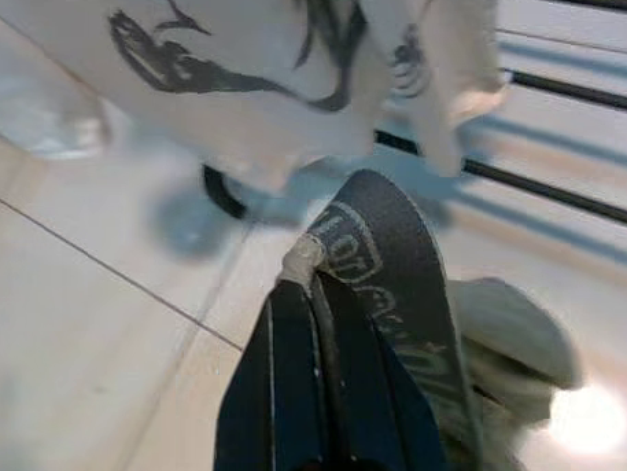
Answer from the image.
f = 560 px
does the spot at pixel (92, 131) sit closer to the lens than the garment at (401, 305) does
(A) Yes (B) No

(B)

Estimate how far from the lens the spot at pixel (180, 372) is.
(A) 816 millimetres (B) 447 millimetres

(A)

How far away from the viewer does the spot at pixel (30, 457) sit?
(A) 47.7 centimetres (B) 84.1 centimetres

(B)

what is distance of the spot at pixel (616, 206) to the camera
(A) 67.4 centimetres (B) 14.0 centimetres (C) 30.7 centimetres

(A)

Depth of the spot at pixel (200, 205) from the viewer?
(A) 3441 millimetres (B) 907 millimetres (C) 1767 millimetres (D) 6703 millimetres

(B)

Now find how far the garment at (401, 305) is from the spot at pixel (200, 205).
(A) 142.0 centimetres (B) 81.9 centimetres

(B)

